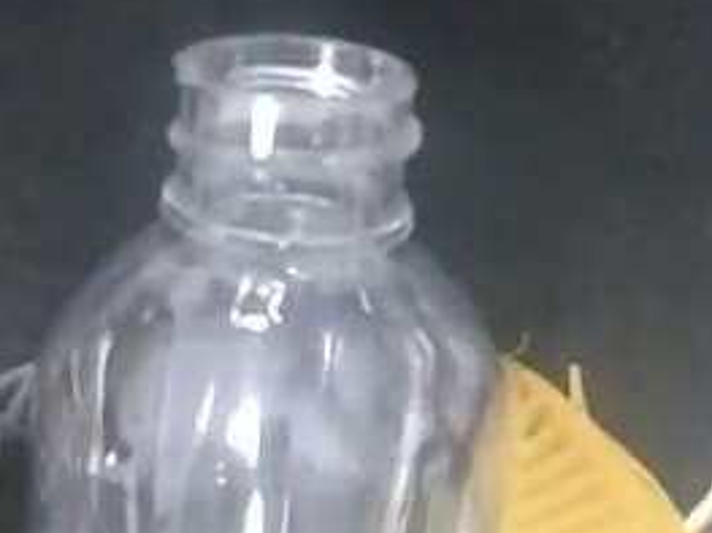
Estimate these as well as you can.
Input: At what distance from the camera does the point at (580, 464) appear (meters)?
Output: about 0.11 m
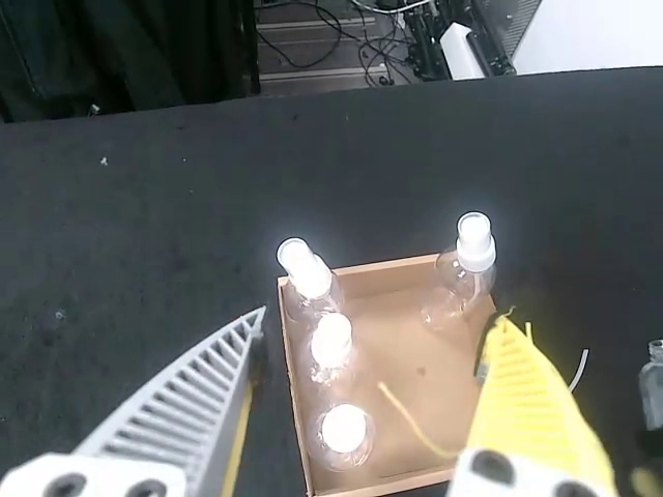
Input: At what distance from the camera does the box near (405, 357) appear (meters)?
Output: about 0.39 m
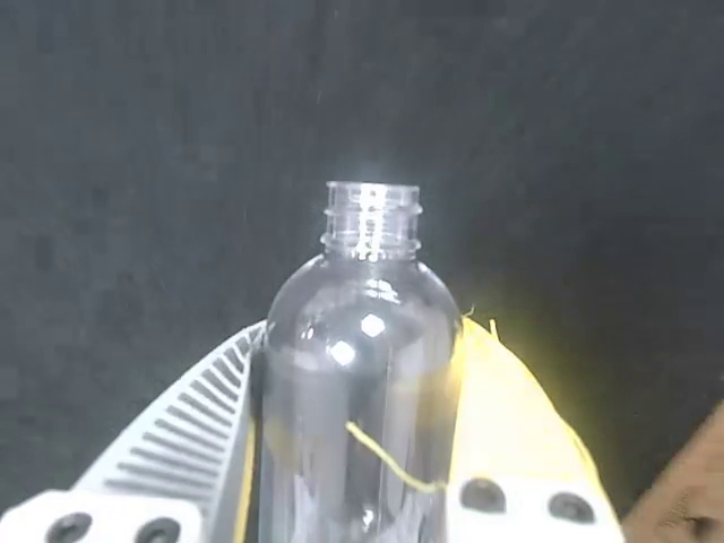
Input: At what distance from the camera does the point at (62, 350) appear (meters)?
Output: about 0.19 m
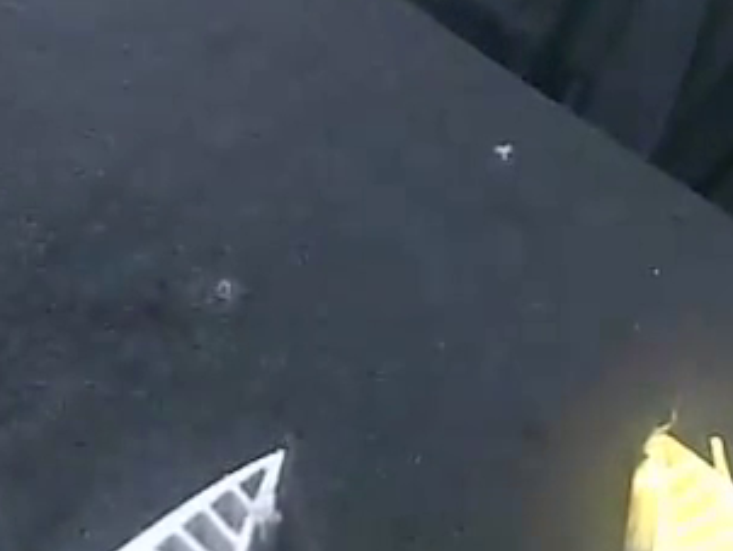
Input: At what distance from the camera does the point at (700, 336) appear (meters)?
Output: about 0.40 m
